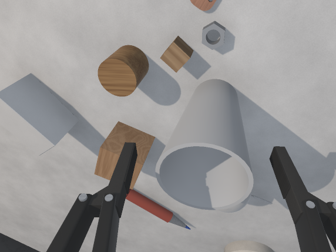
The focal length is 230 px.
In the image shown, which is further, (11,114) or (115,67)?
(11,114)

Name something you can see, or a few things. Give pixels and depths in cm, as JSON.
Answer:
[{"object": "marker", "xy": [154, 208], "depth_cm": 37.2}, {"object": "cup", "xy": [205, 166], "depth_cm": 20.9}, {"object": "cube", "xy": [176, 54], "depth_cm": 21.0}, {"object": "cylinder", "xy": [123, 70], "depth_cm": 21.2}, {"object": "nut", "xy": [211, 43], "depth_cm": 21.0}]

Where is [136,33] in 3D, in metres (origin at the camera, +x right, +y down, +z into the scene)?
(-0.030, -0.089, 0.228)

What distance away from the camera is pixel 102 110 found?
11.66 inches

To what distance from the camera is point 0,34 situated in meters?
0.266

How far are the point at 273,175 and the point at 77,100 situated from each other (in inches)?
10.40

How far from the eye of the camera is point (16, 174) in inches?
17.03

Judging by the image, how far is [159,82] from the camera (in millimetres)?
254

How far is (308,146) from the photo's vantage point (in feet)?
0.839

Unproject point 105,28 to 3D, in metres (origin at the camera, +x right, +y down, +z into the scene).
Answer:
(-0.060, -0.095, 0.233)

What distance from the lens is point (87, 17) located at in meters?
0.231

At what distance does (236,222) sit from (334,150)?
0.190 m

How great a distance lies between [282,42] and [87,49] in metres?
0.191

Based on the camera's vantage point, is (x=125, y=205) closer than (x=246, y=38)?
No

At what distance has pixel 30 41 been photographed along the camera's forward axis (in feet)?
0.859

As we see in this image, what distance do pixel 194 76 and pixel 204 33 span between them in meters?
0.048

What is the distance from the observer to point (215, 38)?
21.3cm
